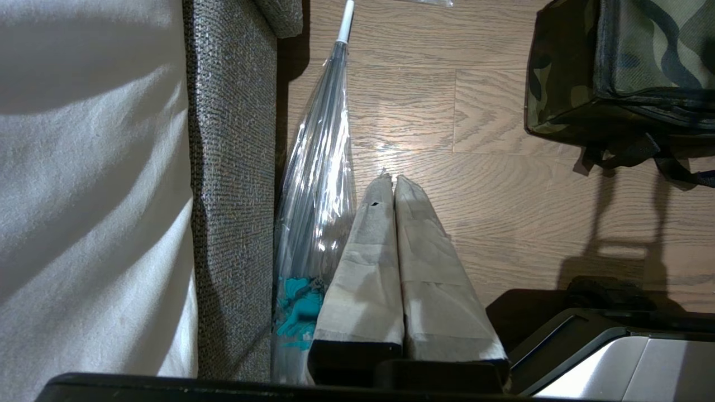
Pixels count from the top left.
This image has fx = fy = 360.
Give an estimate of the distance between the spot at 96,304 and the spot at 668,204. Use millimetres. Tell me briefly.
roughly 735 millimetres

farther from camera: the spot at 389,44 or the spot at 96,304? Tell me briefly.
The more distant is the spot at 389,44.

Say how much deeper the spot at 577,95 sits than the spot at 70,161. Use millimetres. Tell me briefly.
The spot at 577,95 sits 283 millimetres further back.

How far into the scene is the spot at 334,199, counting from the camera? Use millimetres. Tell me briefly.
It's 530 millimetres away.

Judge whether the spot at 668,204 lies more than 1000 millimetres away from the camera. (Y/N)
N

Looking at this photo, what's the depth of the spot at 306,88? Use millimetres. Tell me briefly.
I'd estimate 579 millimetres.

